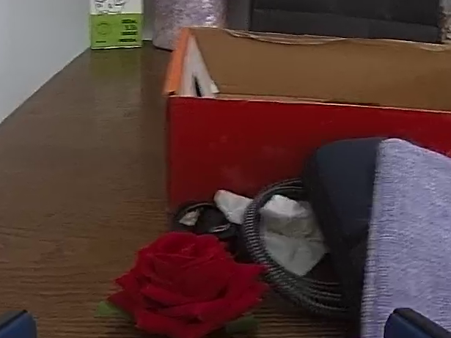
### Is the red fabric rose seen at (185, 288) small enough across to fit a 120 millimetres opening?
Yes.

### At what distance from the camera does the red cardboard box appear?
About 291 millimetres.

